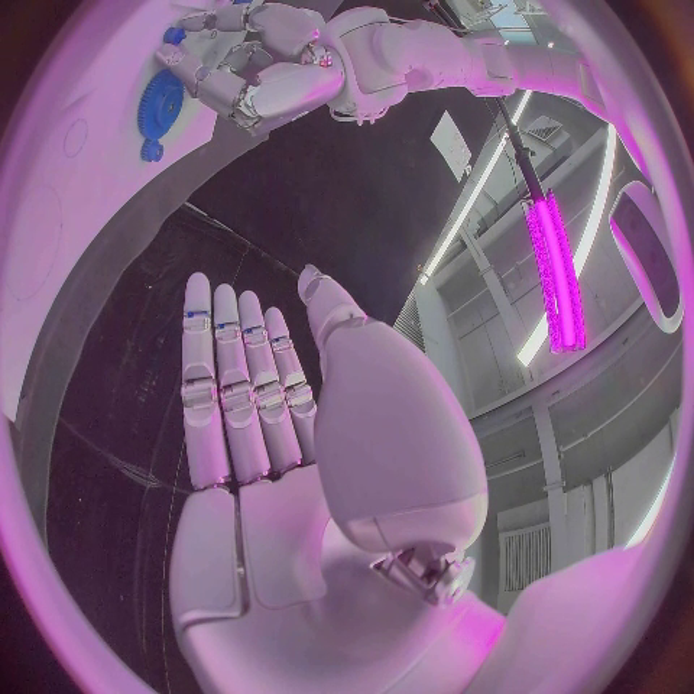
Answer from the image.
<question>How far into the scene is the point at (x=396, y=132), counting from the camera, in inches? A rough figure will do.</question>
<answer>27 in</answer>
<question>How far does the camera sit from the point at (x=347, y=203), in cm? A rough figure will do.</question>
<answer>80 cm</answer>
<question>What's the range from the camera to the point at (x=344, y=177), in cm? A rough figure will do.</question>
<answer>73 cm</answer>
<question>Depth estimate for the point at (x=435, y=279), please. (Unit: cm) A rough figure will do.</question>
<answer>322 cm</answer>
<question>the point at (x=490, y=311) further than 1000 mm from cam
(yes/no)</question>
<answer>yes</answer>
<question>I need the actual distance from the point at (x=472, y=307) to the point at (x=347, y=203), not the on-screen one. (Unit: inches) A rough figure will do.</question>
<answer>111 in</answer>
